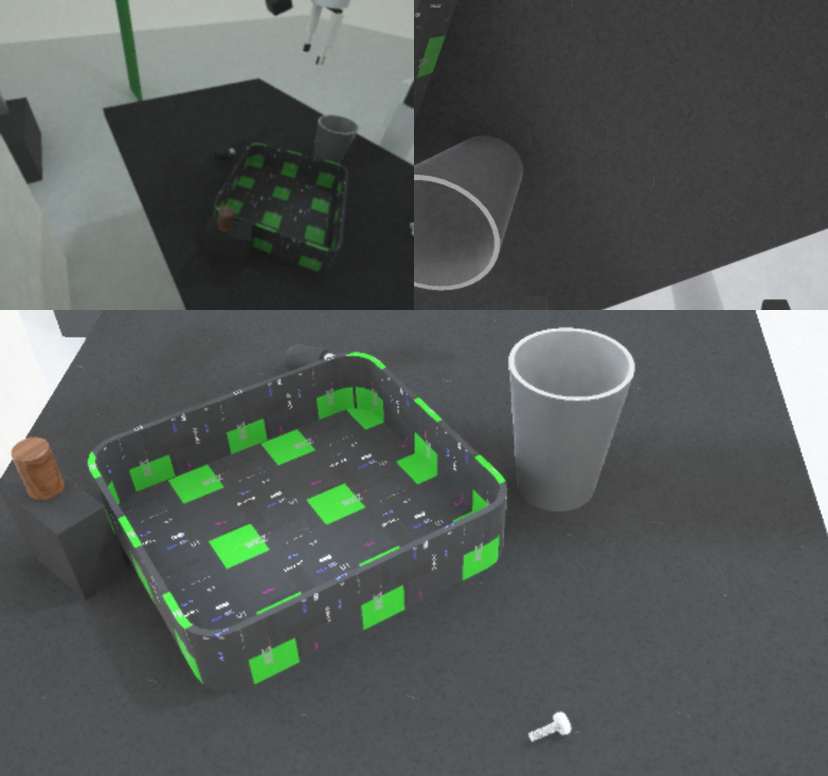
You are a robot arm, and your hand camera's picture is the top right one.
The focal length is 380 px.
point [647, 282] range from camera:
36.4 cm.
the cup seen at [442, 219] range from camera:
28.4 cm.
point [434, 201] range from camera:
28.7 cm.
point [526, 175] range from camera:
32.4 cm.
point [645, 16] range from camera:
27.8 cm.
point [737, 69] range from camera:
29.0 cm.
